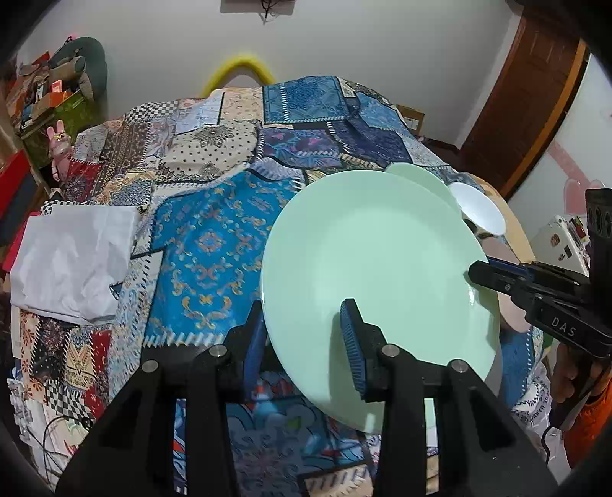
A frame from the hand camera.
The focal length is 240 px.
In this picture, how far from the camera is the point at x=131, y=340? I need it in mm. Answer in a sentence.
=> The point at x=131, y=340 has a depth from the camera of 218 mm.
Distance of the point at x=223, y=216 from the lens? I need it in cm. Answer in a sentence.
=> The point at x=223, y=216 has a depth from the camera of 30.4 cm.
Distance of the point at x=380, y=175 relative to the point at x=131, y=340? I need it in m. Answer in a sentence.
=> From the point at x=131, y=340 to the point at x=380, y=175 it is 0.331 m.
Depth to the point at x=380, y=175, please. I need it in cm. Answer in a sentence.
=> From the viewpoint of this photo, the point at x=380, y=175 is 17.1 cm away.
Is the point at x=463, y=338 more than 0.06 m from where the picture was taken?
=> yes
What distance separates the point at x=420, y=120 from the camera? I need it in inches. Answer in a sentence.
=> The camera is separated from the point at x=420, y=120 by 52.7 in.
